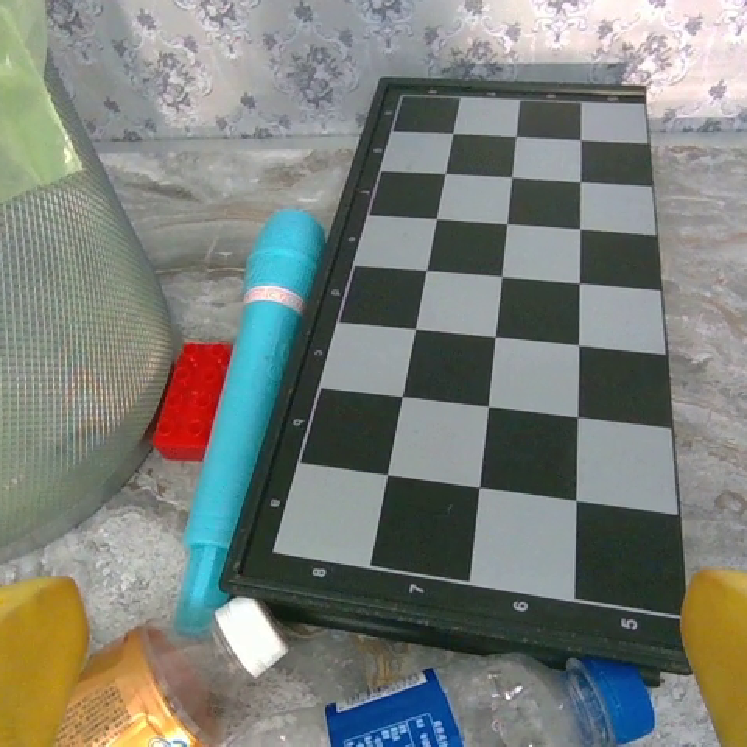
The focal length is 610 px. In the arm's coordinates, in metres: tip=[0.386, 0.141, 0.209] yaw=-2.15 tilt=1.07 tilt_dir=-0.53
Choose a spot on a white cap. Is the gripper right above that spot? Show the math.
White cap: at (243, 621)
Spot straight below the gripper: (430, 714)
Offset right in the image ≈ -0.071 m
Offset up in the image ≈ 0.035 m
Image right, in the arm's axes = (cos(yaw), sin(yaw)) = (cos(-2.15), sin(-2.15)) = (-0.547, -0.837)
Image up, in the arm's axes = (-sin(yaw), cos(yaw)) = (0.837, -0.547)
Move = offset right × image right + offset up × image up = -0.071 × (-0.547, -0.837) + 0.035 × (0.837, -0.547) = (0.068, 0.040) m
New position = tip + move = (0.386, 0.141) + (0.068, 0.040) = (0.454, 0.181) m
Distance to move = √(0.068² + 0.040²) = 0.079 m
Lined up (within 0.02 m)? 0.079 ≥ 0.02, so no
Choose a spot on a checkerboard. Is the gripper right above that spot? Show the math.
Checkerboard: at (467, 486)
Spot straight below the gripper: (430, 714)
Offset right in the image ≈ 0.022 m
Offset up in the image ≈ 0.086 m
Image right, in the arm's axes = (cos(yaw), sin(yaw)) = (cos(-2.15), sin(-2.15)) = (-0.547, -0.837)
Image up, in the arm's axes = (-sin(yaw), cos(yaw)) = (0.837, -0.547)
Move = offset right × image right + offset up × image up = 0.022 × (-0.547, -0.837) + 0.086 × (0.837, -0.547) = (0.060, -0.065) m
New position = tip + move = (0.386, 0.141) + (0.060, -0.065) = (0.446, 0.076) m
Distance to move = √(0.060² + (-0.065)²) = 0.088 m
Lined up (within 0.02 m)? 0.088 ≥ 0.02, so no
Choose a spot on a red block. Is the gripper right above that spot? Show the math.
Red block: at (184, 424)
Spot straight below the gripper: (430, 714)
Offset right in the image ≈ -0.118 m
Offset up in the image ≈ 0.139 m
Image right, in the arm's axes = (cos(yaw), sin(yaw)) = (cos(-2.15), sin(-2.15)) = (-0.547, -0.837)
Image up, in the arm's axes = (-sin(yaw), cos(yaw)) = (0.837, -0.547)
Move = offset right × image right + offset up × image up = -0.118 × (-0.547, -0.837) + 0.139 × (0.837, -0.547) = (0.181, 0.023) m
New position = tip + move = (0.386, 0.141) + (0.181, 0.023) = (0.567, 0.164) m
Distance to move = √(0.181² + 0.023²) = 0.182 m
Lined up (within 0.02 m)? 0.182 ≥ 0.02, so no
